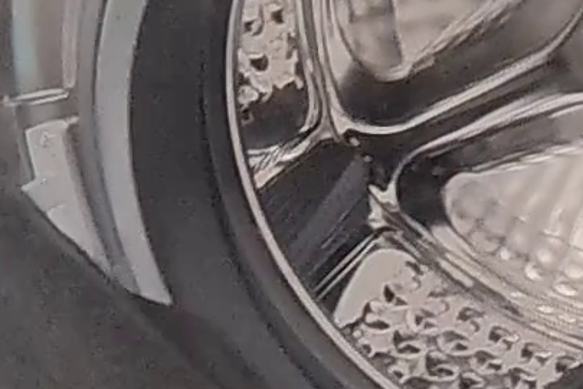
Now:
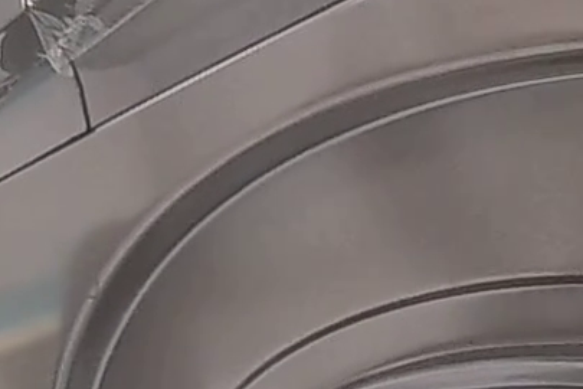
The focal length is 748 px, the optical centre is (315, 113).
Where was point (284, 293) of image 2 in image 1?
out of view
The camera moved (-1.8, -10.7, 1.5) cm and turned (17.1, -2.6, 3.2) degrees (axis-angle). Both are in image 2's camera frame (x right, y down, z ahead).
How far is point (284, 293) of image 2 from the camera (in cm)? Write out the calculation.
Same point in image 1: out of view, so can't triangulate
Depth ≈ 19.7 cm
